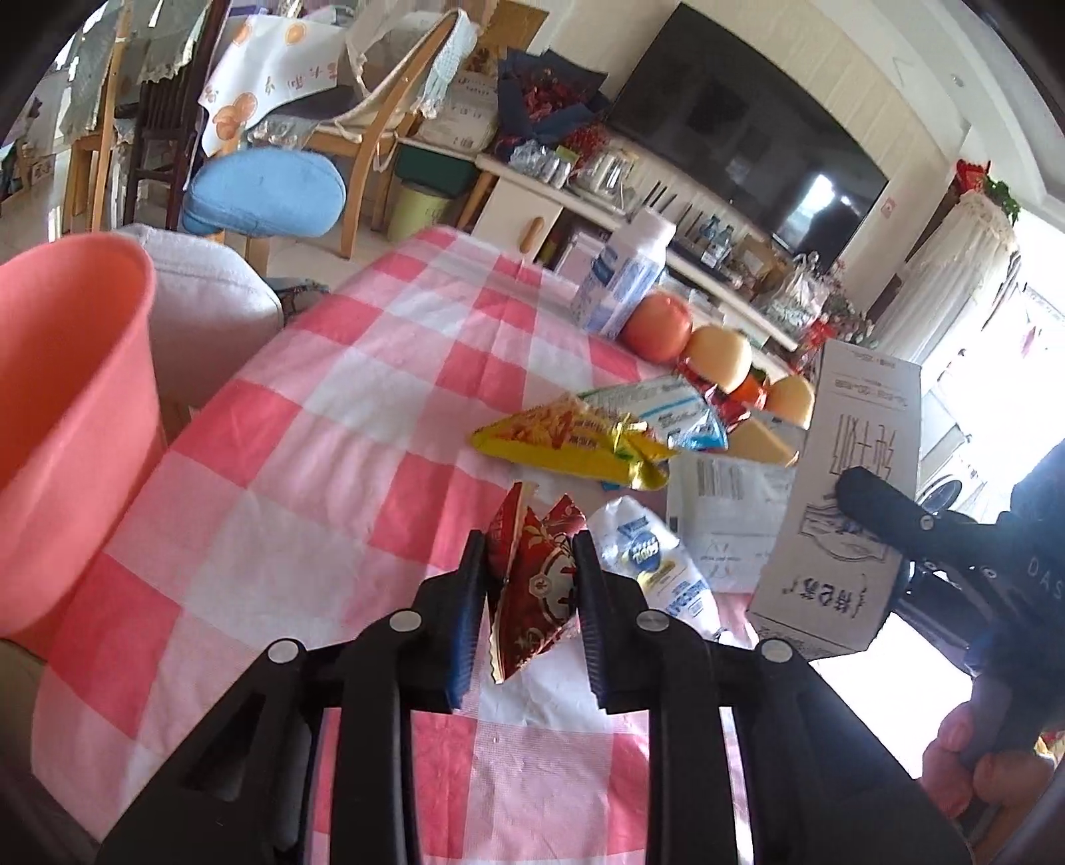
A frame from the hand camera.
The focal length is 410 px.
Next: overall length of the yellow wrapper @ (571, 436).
about 3.8 in
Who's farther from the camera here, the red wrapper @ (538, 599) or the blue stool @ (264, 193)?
the blue stool
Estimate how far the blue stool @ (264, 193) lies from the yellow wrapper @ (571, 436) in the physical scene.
about 21.9 in
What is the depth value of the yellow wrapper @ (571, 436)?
about 7.8 in
